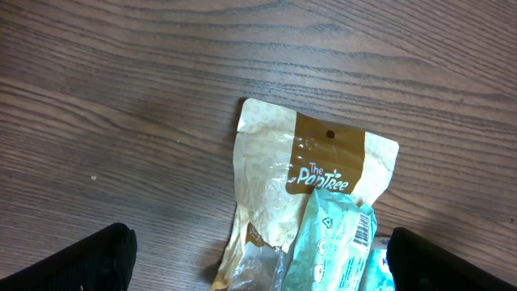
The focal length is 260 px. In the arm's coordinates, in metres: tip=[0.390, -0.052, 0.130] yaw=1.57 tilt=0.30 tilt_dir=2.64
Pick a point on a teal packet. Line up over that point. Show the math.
Teal packet: at (338, 229)
Where the gripper would land: (237, 164)
Gap right in the image ~ 0.076 m
Gap up in the image ~ -0.049 m
Image right, in the arm's axes = (cos(yaw), sin(yaw)) = (cos(1.57), sin(1.57)) = (0.001, 1.000)
Image up, in the arm's axes = (-sin(yaw), cos(yaw)) = (-1.000, 0.001)
Move = gap right * image right + gap up * image up = 0.076 * (0.001, 1.000) + (-0.049) * (-1.000, 0.001) = (0.049, 0.076) m
Target = tip + move = (0.390, -0.052) + (0.049, 0.076) = (0.439, 0.024) m
Distance to move = sqrt(0.049**2 + 0.076**2) = 0.090 m
Lined up before moving (within 0.02 m)? 0.090 >= 0.02, so no
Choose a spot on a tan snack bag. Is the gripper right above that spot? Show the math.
Tan snack bag: at (300, 153)
Where the gripper would land: (237, 164)
Gap right in the image ~ 0.048 m
Gap up in the image ~ 0.007 m
Image right, in the arm's axes = (cos(yaw), sin(yaw)) = (cos(1.57), sin(1.57)) = (0.001, 1.000)
Image up, in the arm's axes = (-sin(yaw), cos(yaw)) = (-1.000, 0.001)
Move = gap right * image right + gap up * image up = 0.048 * (0.001, 1.000) + 0.007 * (-1.000, 0.001) = (-0.007, 0.048) m
Target = tip + move = (0.390, -0.052) + (-0.007, 0.048) = (0.383, -0.004) m
Distance to move = sqrt((-0.007)**2 + 0.048**2) = 0.049 m
Lined up (within 0.02 m)? 0.049 >= 0.02, so no
